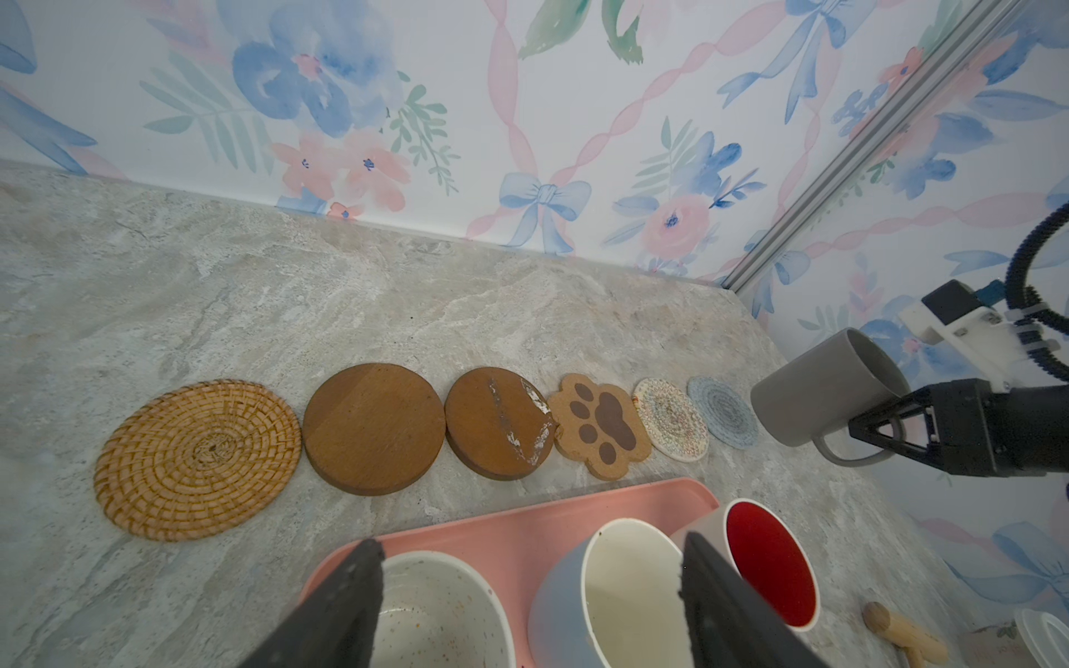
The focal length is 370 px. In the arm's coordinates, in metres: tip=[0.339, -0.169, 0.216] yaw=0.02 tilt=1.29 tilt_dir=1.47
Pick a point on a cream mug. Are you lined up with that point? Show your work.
Cream mug: at (439, 613)
Going straight down, the gripper lands at: (403, 664)
Error right in the picture ≈ 0.010 m
Error up in the picture ≈ 0.020 m
Picture right, in the arm's axes = (cos(yaw), sin(yaw)) = (cos(0.02), sin(0.02)) = (1.000, 0.020)
Picture up, in the arm's axes = (-sin(yaw), cos(yaw)) = (-0.020, 1.000)
Move = error right * picture right + error up * picture up = 0.010 * (1.000, 0.020) + 0.020 * (-0.020, 1.000) = (0.010, 0.020) m
Target = tip + move = (0.339, -0.169) + (0.010, 0.020) = (0.349, -0.149) m
Length of the move = sqrt(0.010^2 + 0.020^2) = 0.022 m
Lined up (within 0.02 m)? 0.022 >= 0.02, so no
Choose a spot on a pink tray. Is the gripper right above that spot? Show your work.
Pink tray: at (520, 515)
Going straight down, the gripper lands at: (403, 664)
Error right in the picture ≈ 0.071 m
Error up in the picture ≈ 0.091 m
Picture right, in the arm's axes = (cos(yaw), sin(yaw)) = (cos(0.02), sin(0.02)) = (1.000, 0.020)
Picture up, in the arm's axes = (-sin(yaw), cos(yaw)) = (-0.020, 1.000)
Move = error right * picture right + error up * picture up = 0.071 * (1.000, 0.020) + 0.091 * (-0.020, 1.000) = (0.069, 0.092) m
Target = tip + move = (0.339, -0.169) + (0.069, 0.092) = (0.408, -0.077) m
Length of the move = sqrt(0.069^2 + 0.092^2) = 0.115 m
Lined up (within 0.02 m)? 0.115 >= 0.02, so no
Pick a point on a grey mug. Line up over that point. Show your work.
Grey mug: at (822, 387)
Going straight down, the gripper lands at: (403, 664)
Error right in the picture ≈ 0.350 m
Error up in the picture ≈ 0.206 m
Picture right, in the arm's axes = (cos(yaw), sin(yaw)) = (cos(0.02), sin(0.02)) = (1.000, 0.020)
Picture up, in the arm's axes = (-sin(yaw), cos(yaw)) = (-0.020, 1.000)
Move = error right * picture right + error up * picture up = 0.350 * (1.000, 0.020) + 0.206 * (-0.020, 1.000) = (0.346, 0.213) m
Target = tip + move = (0.339, -0.169) + (0.346, 0.213) = (0.685, 0.044) m
Length of the move = sqrt(0.346^2 + 0.213^2) = 0.406 m
Lined up before moving (within 0.02 m)? 0.406 >= 0.02, so no
